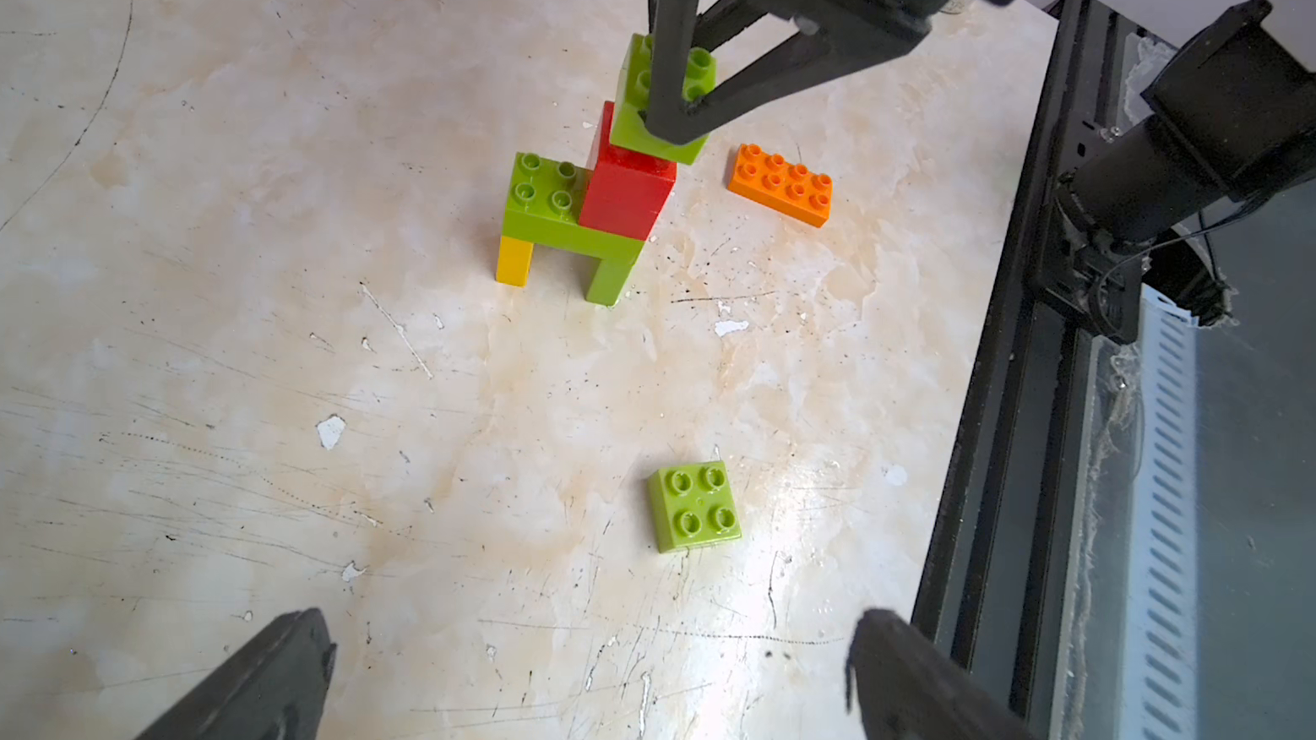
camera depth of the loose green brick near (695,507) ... 242 millimetres.
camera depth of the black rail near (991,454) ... 308 millimetres.
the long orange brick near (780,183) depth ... 345 millimetres.
